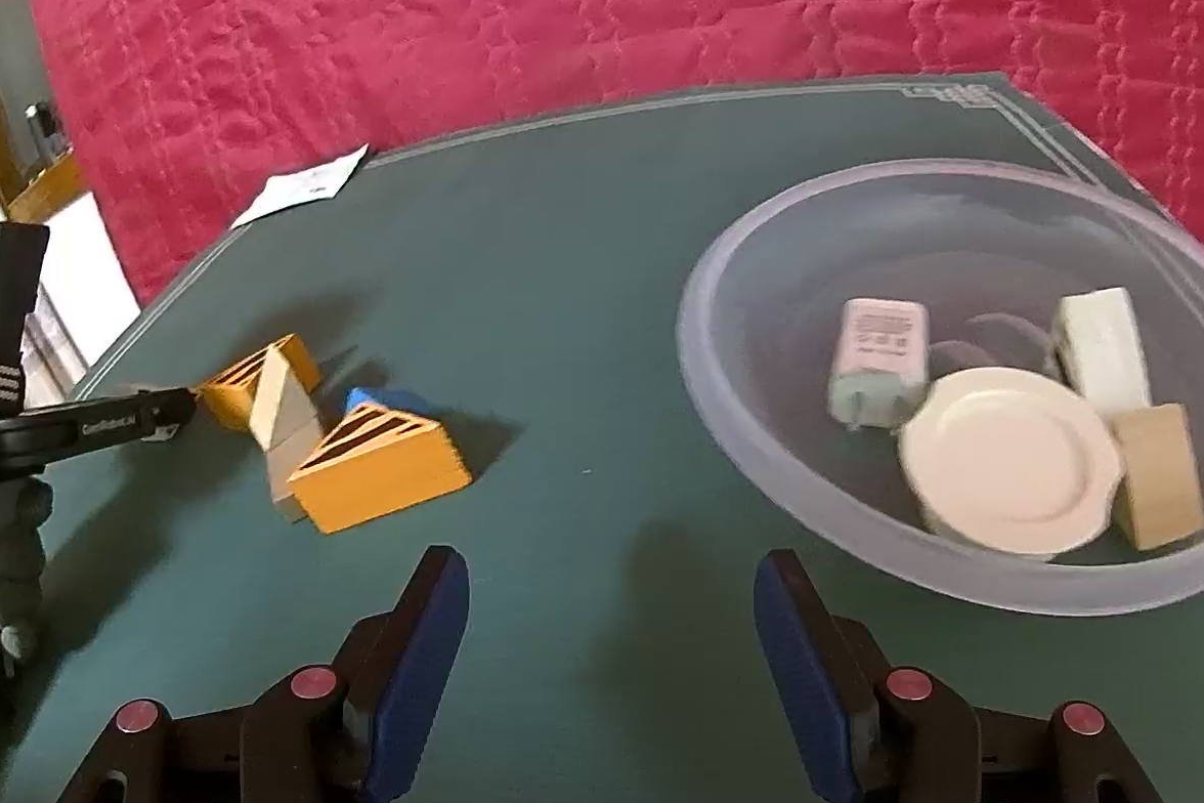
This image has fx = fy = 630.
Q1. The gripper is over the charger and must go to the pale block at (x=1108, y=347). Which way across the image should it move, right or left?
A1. right

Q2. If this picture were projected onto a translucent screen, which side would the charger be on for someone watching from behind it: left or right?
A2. left

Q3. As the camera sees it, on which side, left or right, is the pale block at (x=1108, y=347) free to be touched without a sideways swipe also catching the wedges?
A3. right

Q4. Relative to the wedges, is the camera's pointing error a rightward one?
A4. yes

